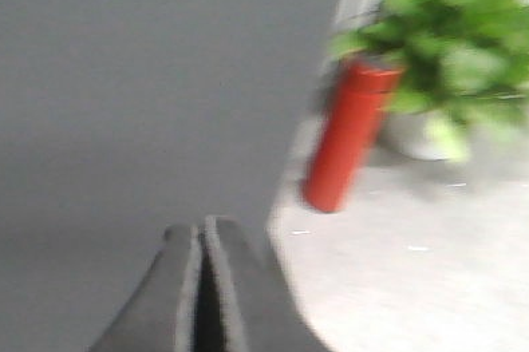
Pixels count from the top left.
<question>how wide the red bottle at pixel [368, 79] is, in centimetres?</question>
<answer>6 centimetres</answer>
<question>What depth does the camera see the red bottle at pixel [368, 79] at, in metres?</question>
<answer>Maybe 0.79 metres.</answer>
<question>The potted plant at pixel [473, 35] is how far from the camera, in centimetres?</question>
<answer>Its depth is about 91 centimetres.</answer>
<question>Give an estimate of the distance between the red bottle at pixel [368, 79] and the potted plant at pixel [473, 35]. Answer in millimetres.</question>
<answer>Close to 221 millimetres.</answer>
